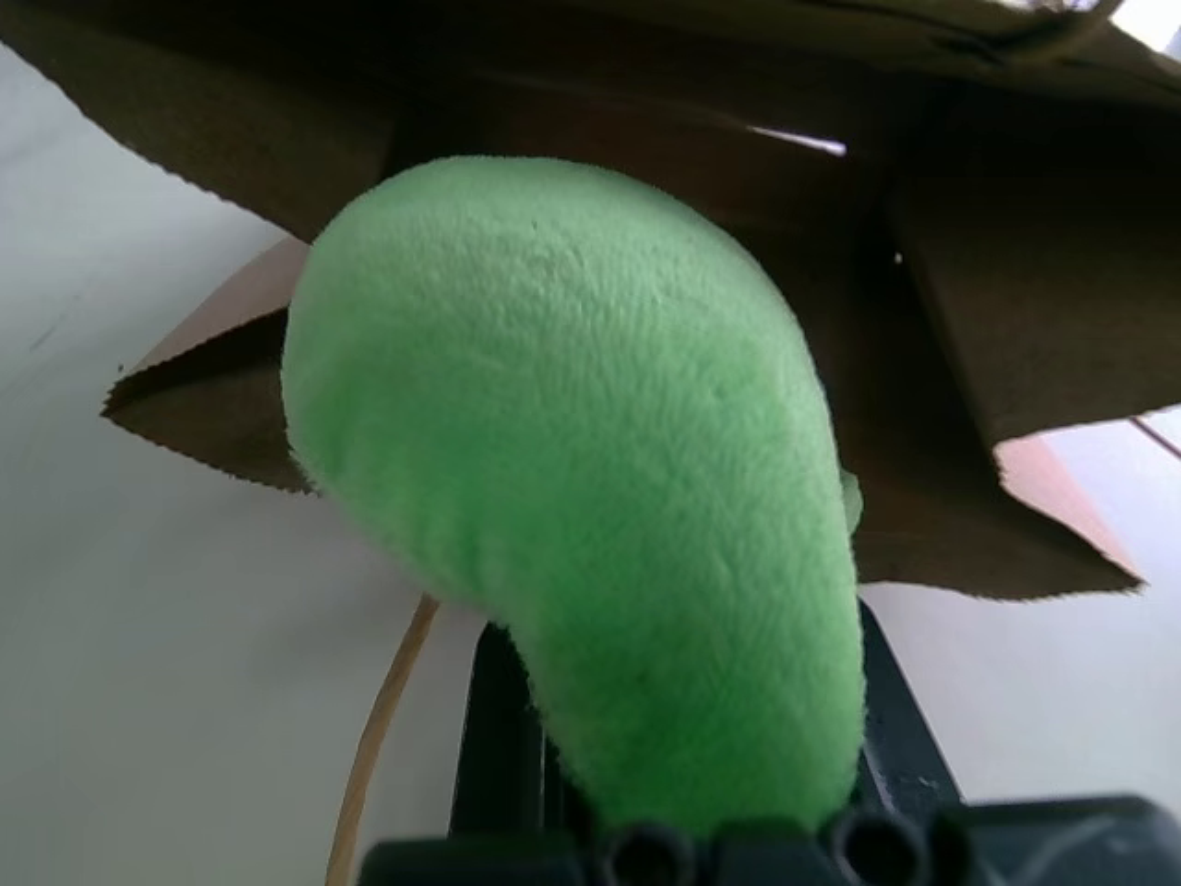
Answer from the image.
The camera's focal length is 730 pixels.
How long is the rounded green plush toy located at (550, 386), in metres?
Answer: 0.064
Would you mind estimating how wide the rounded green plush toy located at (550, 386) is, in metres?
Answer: 0.038
